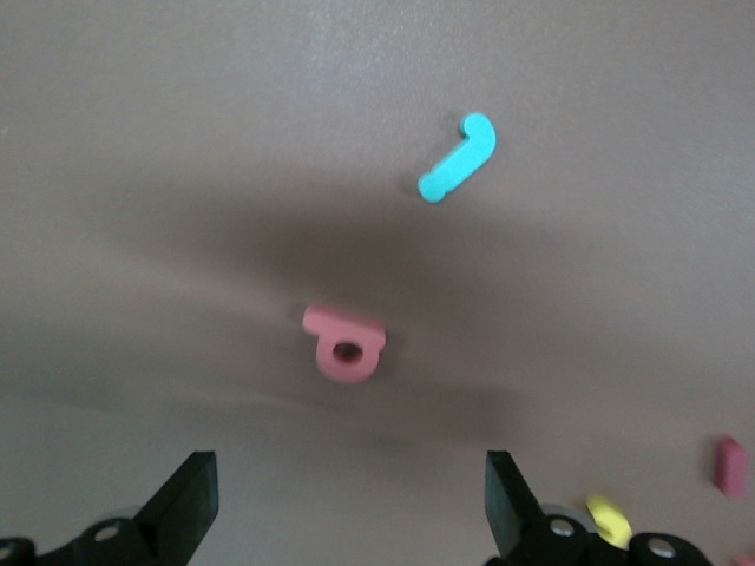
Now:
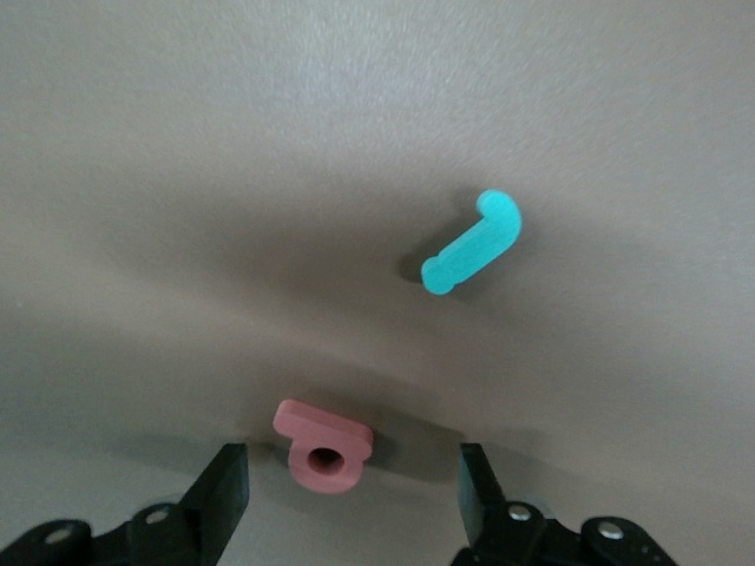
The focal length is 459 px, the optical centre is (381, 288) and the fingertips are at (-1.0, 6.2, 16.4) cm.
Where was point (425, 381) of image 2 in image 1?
[426, 279]
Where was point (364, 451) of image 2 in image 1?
[379, 343]
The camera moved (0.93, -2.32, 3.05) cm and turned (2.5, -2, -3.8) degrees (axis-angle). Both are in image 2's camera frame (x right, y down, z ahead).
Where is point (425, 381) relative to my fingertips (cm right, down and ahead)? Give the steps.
Match in image 1: (426, 279)
Lens distortion: small
Without the rotation = (426, 279) rotated by (-2.5, 2, 3.8) degrees = (442, 303)
Disparity in y = 303 - 381 = -78 px
Pixels from centre = 303 - 288 = 15 px
Depth = (focal length * move down - pixels from centre * move ahead) / disparity = (459 * (-2.32) - 15 * 3.05) / (-78) = (-1064.88 - 45.75) / (-78) = -1110.63 / (-78) = 14.2 cm
Right of the camera = (x - centre x) * depth / focal length = (425 - 381) * 14.2 / 459 = 1.4 cm
Down from the camera = (y - centre y) * depth / focal length = (381 - 288) * 14.2 / 459 = 2.9 cm
From the fingertips = (right, down, depth) - fingertips = (1.4, 2.9, 14.2) - (-1.0, 6.2, 16.4) = (2.4, -3.3, -2.2) cm
Is that point where the fingertips would close? no
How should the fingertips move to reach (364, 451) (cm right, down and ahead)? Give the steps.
Match in image 1: (379, 343)
Lens distortion: small
Without the rotation = (379, 343) rotated by (-2.5, 2, 3.8) degrees = (391, 364)
Disparity in y = 364 - 451 = -87 px
Pixels from centre = 364 - 288 = 76 px
Depth = (focal length * move down - pixels from centre * move ahead) / disparity = (459 * (-2.32) - 76 * 3.05) / (-87) = (-1064.88 - 231.8) / (-87) = -1296.68 / (-87) = 14.9 cm
Right of the camera = (x - centre x) * depth / focal length = (364 - 381) * 14.9 / 459 = -0.6 cm
Down from the camera = (y - centre y) * depth / focal length = (451 - 288) * 14.9 / 459 = 5.3 cm
From the fingertips = (right, down, depth) - fingertips = (-0.6, 5.3, 14.9) - (-1.0, 6.2, 16.4) = (0.4, -0.9, -1.5) cm
Is that point where the fingertips would close? maybe
